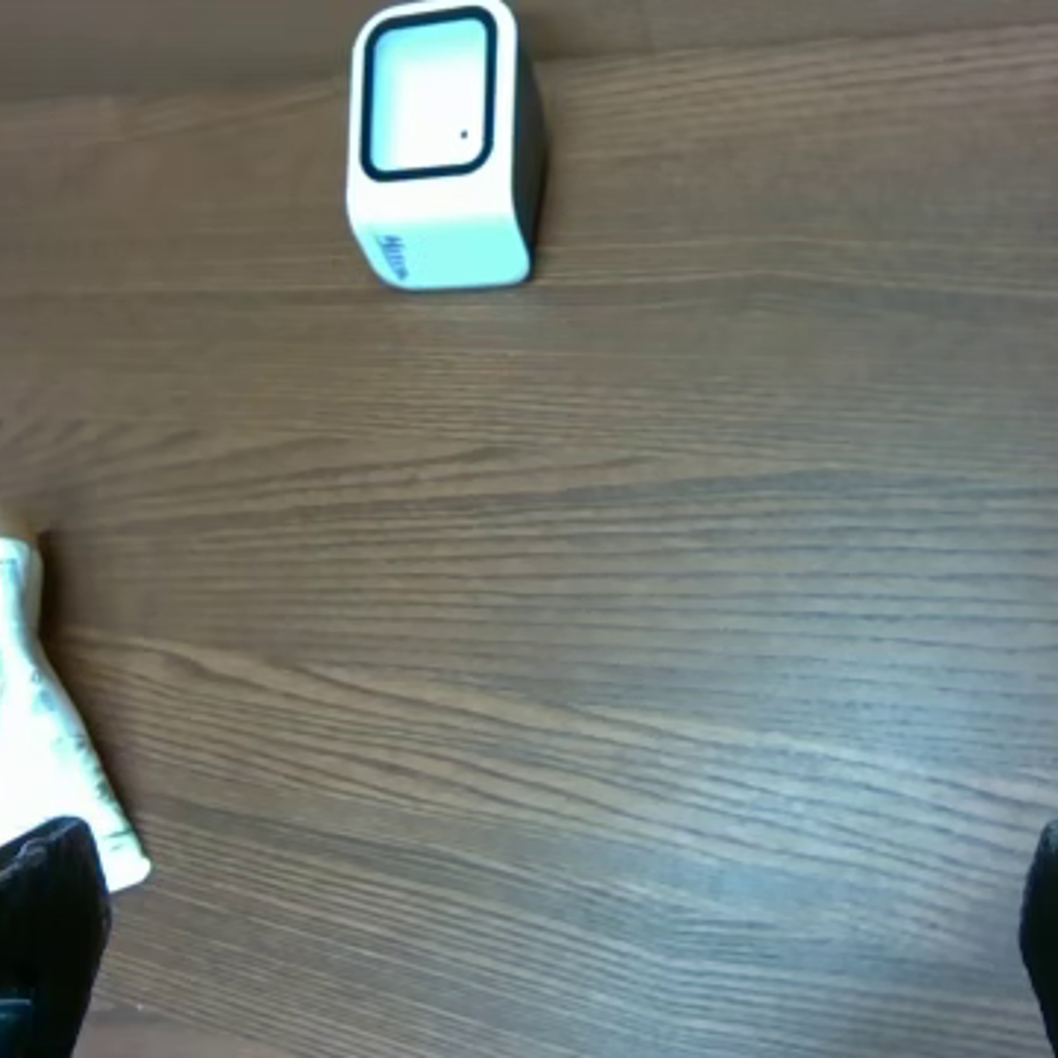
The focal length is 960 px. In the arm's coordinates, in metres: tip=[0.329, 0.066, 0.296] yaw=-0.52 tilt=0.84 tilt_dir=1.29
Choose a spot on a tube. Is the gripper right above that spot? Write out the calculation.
Tube: pixel (24, 721)
Going straight down, the gripper lands at: (755, 896)
Gap right in the image ≈ -0.328 m
Gap up in the image ≈ 0.073 m
Image right, in the arm's axes = (cos(yaw), sin(yaw)) = (cos(-0.52), sin(-0.52)) = (0.868, -0.497)
Image up, in the arm's axes = (-sin(yaw), cos(yaw)) = (0.497, 0.868)
Move = gap right * image right + gap up * image up = -0.328 * (0.868, -0.497) + 0.073 * (0.497, 0.868) = (-0.248, 0.226) m
Goal = tip + move = (0.329, 0.066) + (-0.248, 0.226) = (0.081, 0.292) m
Distance to move = sqrt((-0.248)^2 + 0.226^2) = 0.336 m
Lined up (within 0.02 m)? 0.336 >= 0.02, so no
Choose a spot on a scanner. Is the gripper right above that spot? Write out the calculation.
Scanner: pixel (442, 145)
Going straight down, the gripper lands at: (755, 896)
Gap right in the image ≈ -0.125 m
Gap up in the image ≈ 0.342 m
Image right, in the arm's axes = (cos(yaw), sin(yaw)) = (cos(-0.52), sin(-0.52)) = (0.868, -0.497)
Image up, in the arm's axes = (-sin(yaw), cos(yaw)) = (0.497, 0.868)
Move = gap right * image right + gap up * image up = -0.125 * (0.868, -0.497) + 0.342 * (0.497, 0.868) = (0.061, 0.359) m
Goal = tip + move = (0.329, 0.066) + (0.061, 0.359) = (0.390, 0.425) m
Distance to move = sqrt(0.061^2 + 0.359^2) = 0.364 m
Lined up (within 0.02 m)? 0.364 >= 0.02, so no
